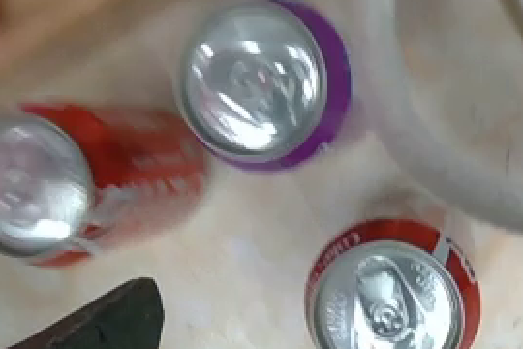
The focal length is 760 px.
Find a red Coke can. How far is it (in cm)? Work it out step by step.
Pixel: (62, 183)
Endpoints: (82, 107), (82, 258)
Apparent size = 258 - 107 = 151 px
True size ≈ 5.7 cm
Depth = focal length · true size / apparent size = 760 · 5.7 / 151 = 28.7 cm
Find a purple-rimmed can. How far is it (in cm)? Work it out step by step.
Pixel: (264, 88)
Endpoints: (204, 21), (328, 145)
Apparent size = √((328 - 204)² + (145 - 21)²) = 175 px
True size ≈ 6.2 cm
Depth = focal length · true size / apparent size = 760 · 6.2 / 175 = 26.9 cm
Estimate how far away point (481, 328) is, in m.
0.38
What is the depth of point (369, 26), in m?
0.16
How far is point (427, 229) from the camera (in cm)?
28.1
